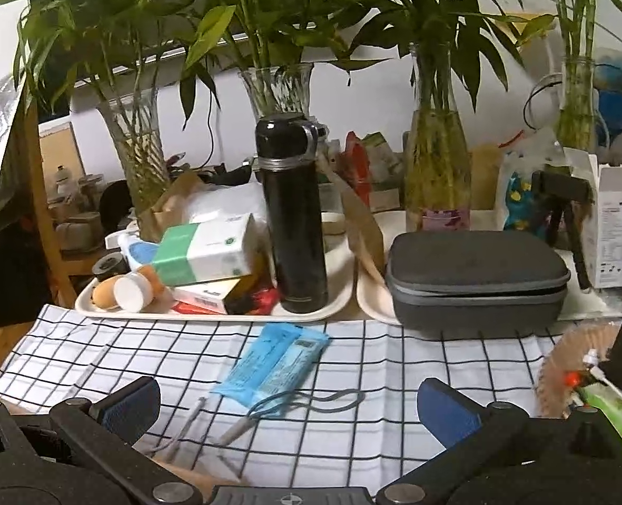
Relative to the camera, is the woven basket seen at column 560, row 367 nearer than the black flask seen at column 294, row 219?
yes
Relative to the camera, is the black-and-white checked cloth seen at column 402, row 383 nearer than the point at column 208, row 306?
yes
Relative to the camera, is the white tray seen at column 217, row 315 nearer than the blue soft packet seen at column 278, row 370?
no
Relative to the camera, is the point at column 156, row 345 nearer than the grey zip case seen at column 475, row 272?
no
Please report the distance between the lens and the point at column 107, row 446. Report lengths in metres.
0.061 metres
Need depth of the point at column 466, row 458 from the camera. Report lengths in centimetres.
6.3 centimetres
